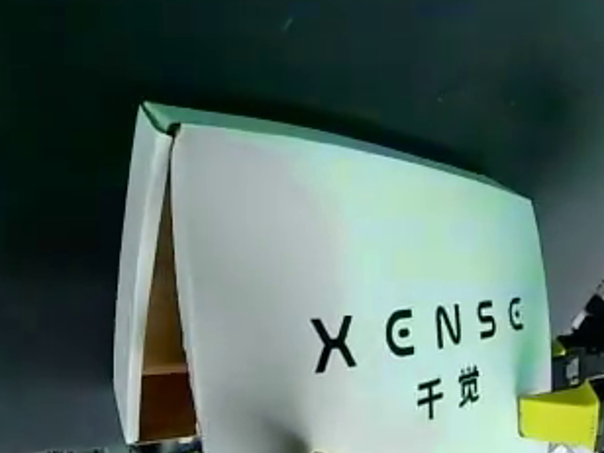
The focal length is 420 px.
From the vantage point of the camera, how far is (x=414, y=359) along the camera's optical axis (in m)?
0.122

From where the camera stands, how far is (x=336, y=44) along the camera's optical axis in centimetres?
15.8

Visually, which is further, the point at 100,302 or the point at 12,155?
the point at 100,302

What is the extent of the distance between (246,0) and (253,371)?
0.406ft

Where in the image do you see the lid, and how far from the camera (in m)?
(355, 297), 0.113 m

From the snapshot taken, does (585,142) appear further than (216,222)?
Yes

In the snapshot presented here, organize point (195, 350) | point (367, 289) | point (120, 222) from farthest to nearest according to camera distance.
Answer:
1. point (120, 222)
2. point (367, 289)
3. point (195, 350)

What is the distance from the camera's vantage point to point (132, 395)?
0.137 metres

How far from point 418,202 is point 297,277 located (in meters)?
0.055

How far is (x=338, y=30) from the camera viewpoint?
0.155 metres

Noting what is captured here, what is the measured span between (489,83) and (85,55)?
0.196 m

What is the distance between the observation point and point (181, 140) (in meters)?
0.098

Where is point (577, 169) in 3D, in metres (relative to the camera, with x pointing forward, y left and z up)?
(0.302, -0.239, 0.061)

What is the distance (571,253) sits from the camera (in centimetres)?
38.5

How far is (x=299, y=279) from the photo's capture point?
105 mm

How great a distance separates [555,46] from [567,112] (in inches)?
2.33

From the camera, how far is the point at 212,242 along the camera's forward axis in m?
0.096

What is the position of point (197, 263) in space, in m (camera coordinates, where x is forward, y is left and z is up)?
(0.092, 0.024, -0.008)
